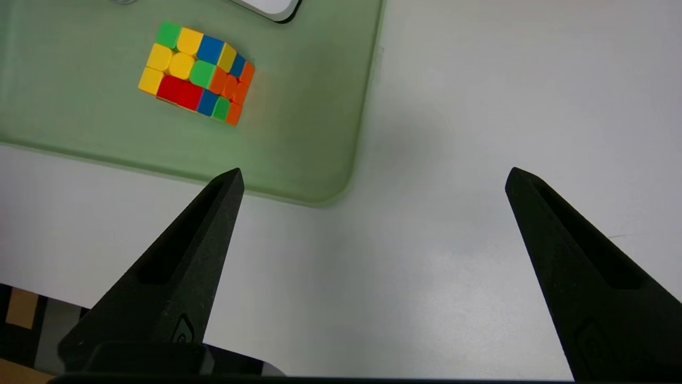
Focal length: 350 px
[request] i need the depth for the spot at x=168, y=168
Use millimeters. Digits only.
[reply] 316
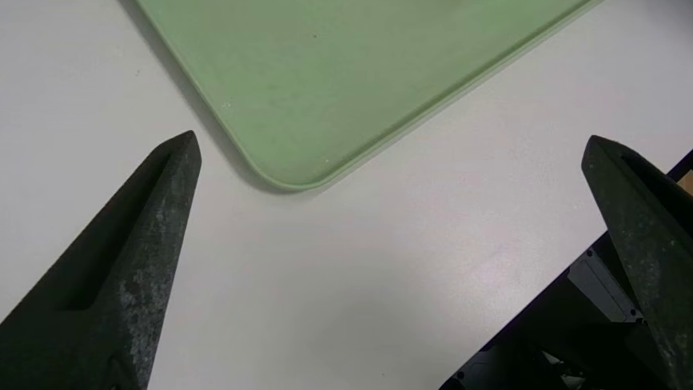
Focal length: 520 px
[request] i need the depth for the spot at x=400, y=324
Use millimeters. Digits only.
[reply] 317
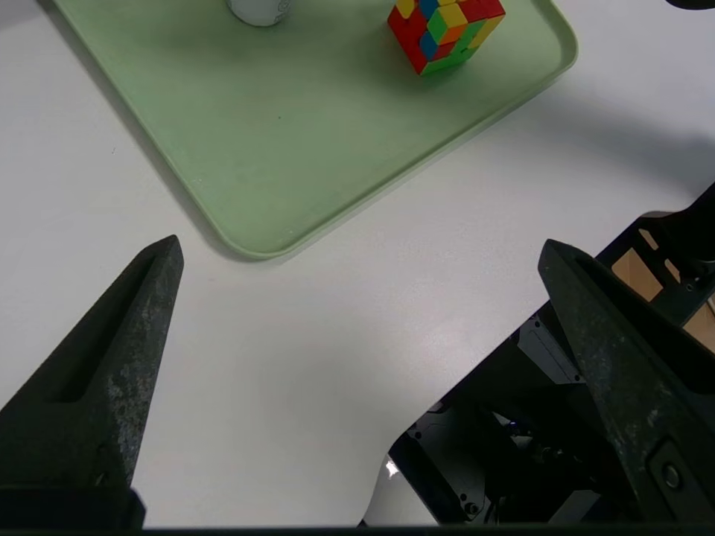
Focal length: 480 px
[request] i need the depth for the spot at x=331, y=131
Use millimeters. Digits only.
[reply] 354
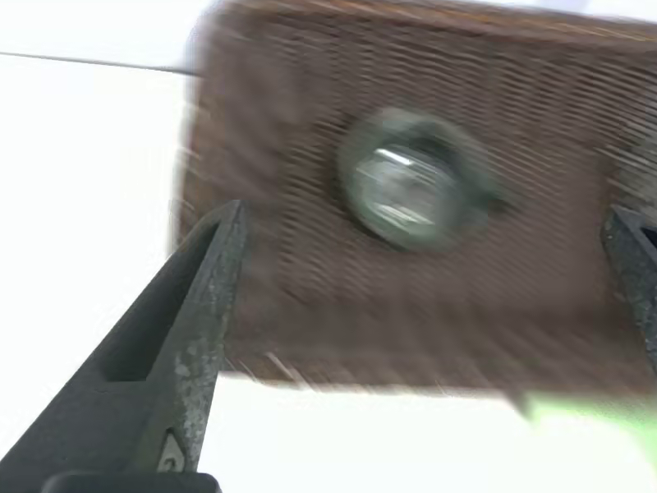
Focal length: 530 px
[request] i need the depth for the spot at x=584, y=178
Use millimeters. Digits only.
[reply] 355
